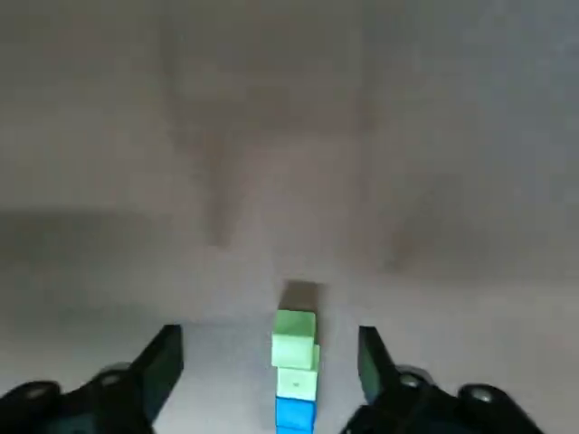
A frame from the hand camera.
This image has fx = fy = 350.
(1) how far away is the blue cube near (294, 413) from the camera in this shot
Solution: 180 mm.
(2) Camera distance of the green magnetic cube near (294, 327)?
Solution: 167 mm.
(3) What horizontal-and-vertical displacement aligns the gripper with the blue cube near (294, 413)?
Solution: Right 10 mm and down 51 mm.
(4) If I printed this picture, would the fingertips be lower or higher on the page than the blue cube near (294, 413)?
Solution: Higher.
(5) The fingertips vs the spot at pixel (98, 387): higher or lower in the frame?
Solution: Higher.
